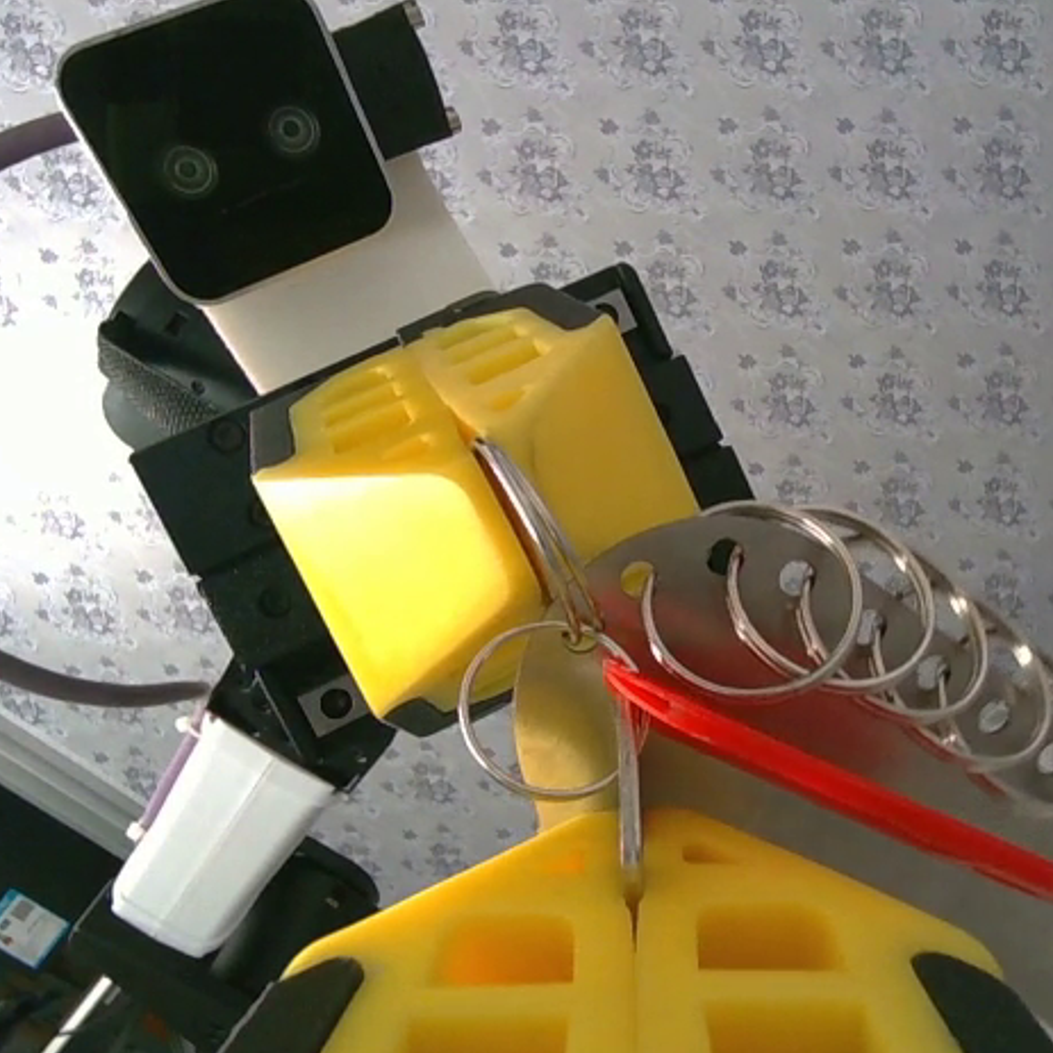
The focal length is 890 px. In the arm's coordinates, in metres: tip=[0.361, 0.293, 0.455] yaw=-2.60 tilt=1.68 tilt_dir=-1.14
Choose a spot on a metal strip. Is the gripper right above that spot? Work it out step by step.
Metal strip: at (919, 735)
Where the gripper would land: (633, 855)
Gap right in the picture ≈ 0.028 m
Gap up in the picture ≈ 0.014 m
Picture right, in the arm's axes = (cos(yaw), sin(yaw)) = (cos(-2.60), sin(-2.60)) = (-0.857, -0.516)
Picture up, in the arm's axes = (-sin(yaw), cos(yaw)) = (0.516, -0.857)
Move = gap right · picture right + gap up · picture up = 0.028 · (-0.857, -0.516) + 0.014 · (0.516, -0.857) = (-0.017, -0.026) m
Target = tip + move = (0.361, 0.293) + (-0.017, -0.026) = (0.344, 0.267) m
Distance to move = √((-0.017)² + (-0.026)²) = 0.031 m
Lined up (within 0.02 m)? 0.031 ≥ 0.02, so no
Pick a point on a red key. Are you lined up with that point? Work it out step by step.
Red key: at (849, 788)
Where the gripper would land: (633, 855)
Gap right in the picture ≈ 0.023 m
Gap up in the picture ≈ -0.006 m, after correcting for the viewing angle (in raw pixels, the point is above the landing spot)
Picture right, in the arm's axes = (cos(yaw), sin(yaw)) = (cos(-2.60), sin(-2.60)) = (-0.857, -0.516)
Picture up, in the arm's axes = (-sin(yaw), cos(yaw)) = (0.516, -0.857)
Move = gap right · picture right + gap up · picture up = 0.023 · (-0.857, -0.516) + (-0.006) · (0.516, -0.857) = (-0.023, -0.007) m
Target = tip + move = (0.361, 0.293) + (-0.023, -0.007) = (0.338, 0.286) m
Distance to move = √((-0.023)² + (-0.007)²) = 0.024 m
Lined up (within 0.02 m)? 0.024 ≥ 0.02, so no
